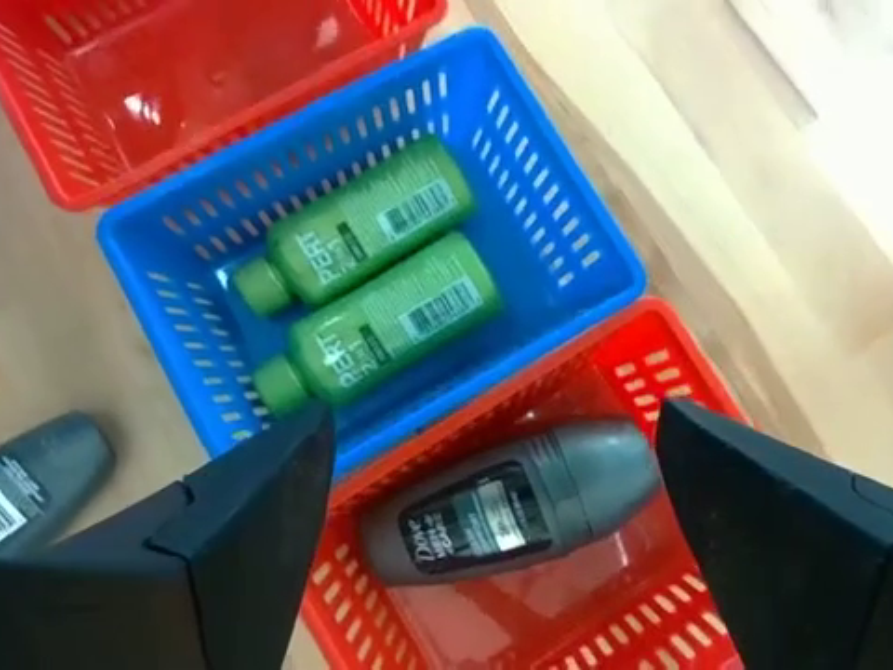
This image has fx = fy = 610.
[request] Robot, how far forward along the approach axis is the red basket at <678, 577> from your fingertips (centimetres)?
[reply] 9.3 cm in the pointing direction.
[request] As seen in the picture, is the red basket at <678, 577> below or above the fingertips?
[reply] The red basket at <678, 577> appears below the fingertips in the picture.
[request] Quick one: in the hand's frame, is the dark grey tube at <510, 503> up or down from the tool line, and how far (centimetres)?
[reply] It's 7.1 cm down.
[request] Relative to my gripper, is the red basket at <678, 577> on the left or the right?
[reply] Right, as far as I can tell.
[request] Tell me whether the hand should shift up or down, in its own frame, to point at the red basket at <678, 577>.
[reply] It's down in the gripper's frame.
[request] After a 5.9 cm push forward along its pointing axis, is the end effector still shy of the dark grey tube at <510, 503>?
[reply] Yes.
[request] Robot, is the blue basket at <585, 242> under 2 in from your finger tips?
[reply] No.
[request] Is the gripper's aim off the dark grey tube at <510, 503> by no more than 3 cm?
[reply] No.
